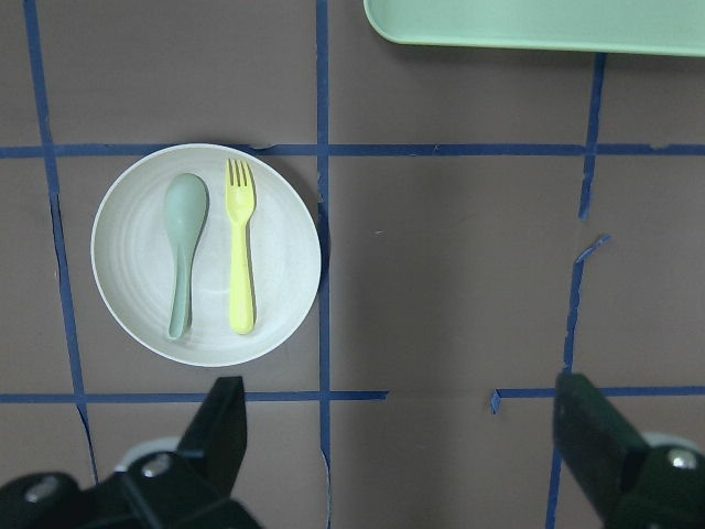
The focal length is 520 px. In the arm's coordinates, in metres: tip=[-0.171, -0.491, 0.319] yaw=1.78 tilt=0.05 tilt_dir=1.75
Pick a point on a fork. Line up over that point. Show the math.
Fork: at (238, 173)
Going straight down, the gripper lands at: (365, 233)
Offset right in the image ≈ -0.110 m
Offset up in the image ≈ 0.057 m
Image right, in the arm's axes = (cos(yaw), sin(yaw)) = (cos(1.78), sin(1.78)) = (-0.208, 0.978)
Image up, in the arm's axes = (-sin(yaw), cos(yaw)) = (-0.978, -0.208)
Move = offset right * image right + offset up * image up = -0.110 * (-0.208, 0.978) + 0.057 * (-0.978, -0.208) = (-0.033, -0.119) m
Goal = tip + move = (-0.171, -0.491) + (-0.033, -0.119) = (-0.204, -0.610) m
Distance to move = sqrt((-0.033)^2 + (-0.119)^2) = 0.123 m
Lined up to begin with (within 0.02 m)? 0.123 >= 0.02, so no
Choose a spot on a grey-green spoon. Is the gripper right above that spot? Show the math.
Grey-green spoon: at (187, 193)
Going straight down, the gripper lands at: (365, 233)
Offset right in the image ≈ -0.155 m
Offset up in the image ≈ 0.041 m
Image right, in the arm's axes = (cos(yaw), sin(yaw)) = (cos(1.78), sin(1.78)) = (-0.208, 0.978)
Image up, in the arm's axes = (-sin(yaw), cos(yaw)) = (-0.978, -0.208)
Move = offset right * image right + offset up * image up = -0.155 * (-0.208, 0.978) + 0.041 * (-0.978, -0.208) = (-0.008, -0.160) m
Goal = tip + move = (-0.171, -0.491) + (-0.008, -0.160) = (-0.179, -0.651) m
Distance to move = sqrt((-0.008)^2 + (-0.160)^2) = 0.160 m
Lined up (within 0.02 m)? 0.160 >= 0.02, so no
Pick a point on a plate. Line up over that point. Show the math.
Plate: at (130, 252)
Going straight down, the gripper lands at: (365, 233)
Offset right in the image ≈ -0.213 m
Offset up in the image ≈ -0.012 m
Image right, in the arm's axes = (cos(yaw), sin(yaw)) = (cos(1.78), sin(1.78)) = (-0.208, 0.978)
Image up, in the arm's axes = (-sin(yaw), cos(yaw)) = (-0.978, -0.208)
Move = offset right * image right + offset up * image up = -0.213 * (-0.208, 0.978) + (-0.012) * (-0.978, -0.208) = (0.056, -0.206) m
Goal = tip + move = (-0.171, -0.491) + (0.056, -0.206) = (-0.115, -0.697) m
Distance to move = sqrt(0.056^2 + (-0.206)^2) = 0.213 m
Lined up to begin with (within 0.02 m)? 0.213 >= 0.02, so no
